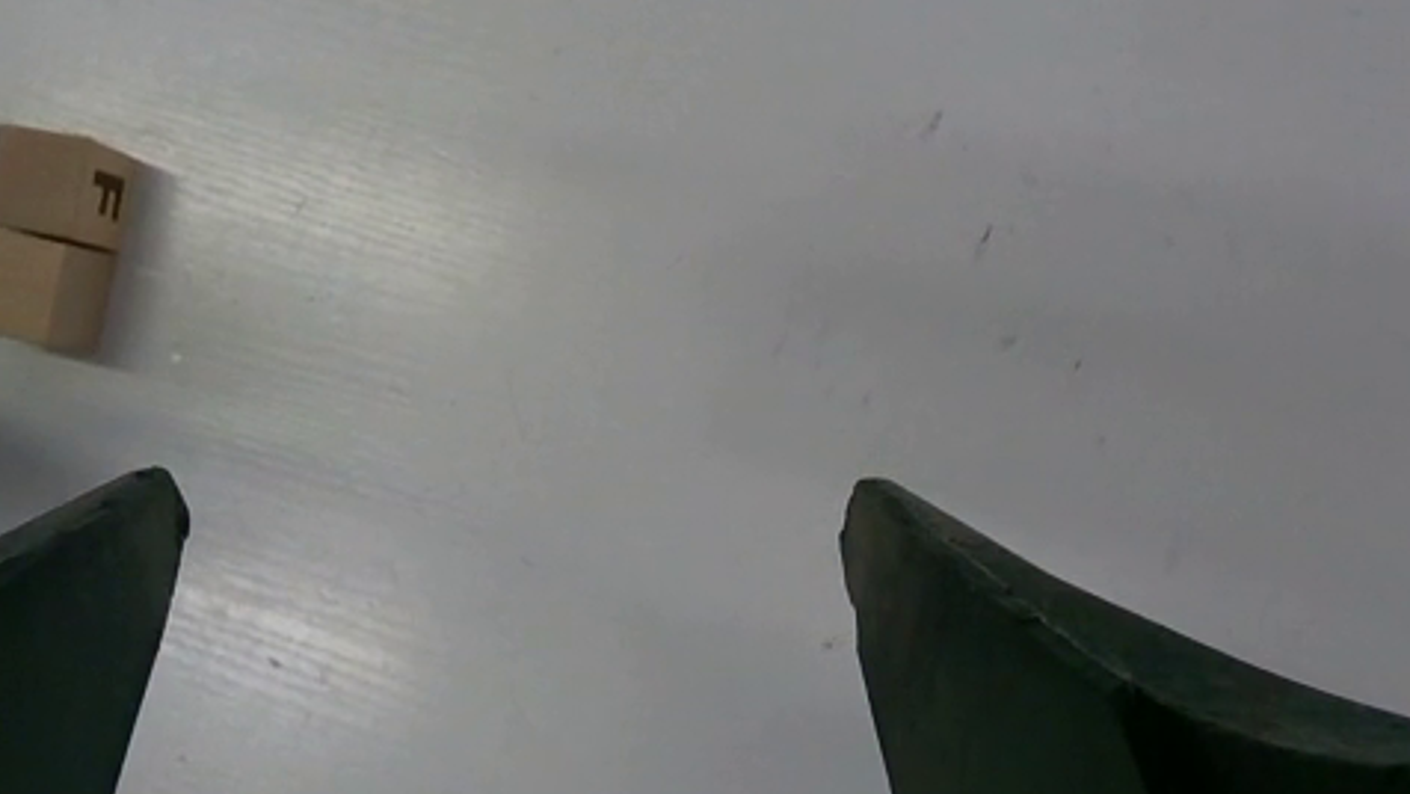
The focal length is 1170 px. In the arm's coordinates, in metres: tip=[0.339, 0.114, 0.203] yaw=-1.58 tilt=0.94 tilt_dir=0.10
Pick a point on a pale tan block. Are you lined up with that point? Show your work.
Pale tan block: at (54, 185)
Where the gripper would land if it went straight down: (628, 462)
Error right in the picture ≈ -0.163 m
Error up in the picture ≈ 0.080 m
Picture right, in the arm's axes = (cos(yaw), sin(yaw)) = (cos(-1.58), sin(-1.58)) = (-0.009, -1.000)
Picture up, in the arm's axes = (-sin(yaw), cos(yaw)) = (1.000, -0.009)
Move = error right × picture right + error up × picture up = -0.163 × (-0.009, -1.000) + 0.080 × (1.000, -0.009) = (0.081, 0.162) m
Target = tip + move = (0.339, 0.114) + (0.081, 0.162) = (0.420, 0.276) m
Length of the move = √(0.081² + 0.162²) = 0.181 m
Lined up (within 0.02 m)? 0.181 ≥ 0.02, so no
